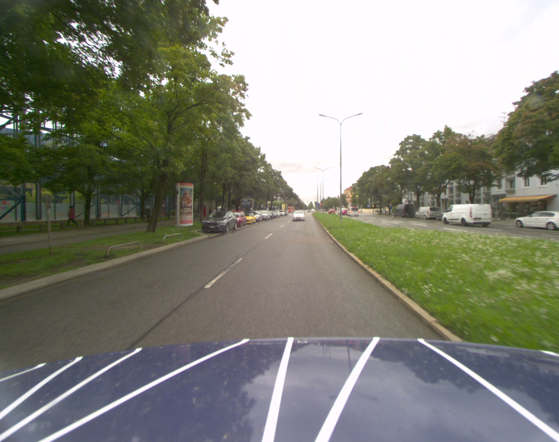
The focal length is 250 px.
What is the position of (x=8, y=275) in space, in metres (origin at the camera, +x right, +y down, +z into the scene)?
(-6.53, 1.31, 6.52)

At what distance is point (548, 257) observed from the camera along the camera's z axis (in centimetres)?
625

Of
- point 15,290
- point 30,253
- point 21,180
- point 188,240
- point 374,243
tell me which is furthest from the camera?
point 21,180

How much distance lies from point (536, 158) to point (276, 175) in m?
50.5

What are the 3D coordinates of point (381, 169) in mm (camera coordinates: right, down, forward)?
(26830, -13510, 64333)

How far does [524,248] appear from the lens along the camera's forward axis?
24.2 feet

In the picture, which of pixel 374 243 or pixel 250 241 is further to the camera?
pixel 250 241

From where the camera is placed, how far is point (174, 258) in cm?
949

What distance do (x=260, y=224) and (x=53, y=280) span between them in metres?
23.0

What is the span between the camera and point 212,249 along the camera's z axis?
1154 centimetres

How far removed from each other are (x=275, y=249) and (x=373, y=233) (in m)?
5.40

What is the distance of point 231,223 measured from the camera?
19.4 metres

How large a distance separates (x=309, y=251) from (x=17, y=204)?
27.8 metres

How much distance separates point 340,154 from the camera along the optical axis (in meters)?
23.2

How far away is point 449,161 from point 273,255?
92.2ft

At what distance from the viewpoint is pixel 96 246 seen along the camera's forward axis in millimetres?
11786

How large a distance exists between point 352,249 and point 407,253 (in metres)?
2.41

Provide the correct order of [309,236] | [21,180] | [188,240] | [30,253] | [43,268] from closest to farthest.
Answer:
[43,268] → [30,253] → [188,240] → [309,236] → [21,180]

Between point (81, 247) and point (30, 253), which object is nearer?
point (30, 253)

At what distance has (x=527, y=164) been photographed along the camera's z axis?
21.7 m

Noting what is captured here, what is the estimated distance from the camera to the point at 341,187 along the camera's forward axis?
23.4 m

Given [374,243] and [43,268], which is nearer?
[43,268]

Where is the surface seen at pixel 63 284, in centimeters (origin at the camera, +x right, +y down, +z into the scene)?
(-505, 147, 627)
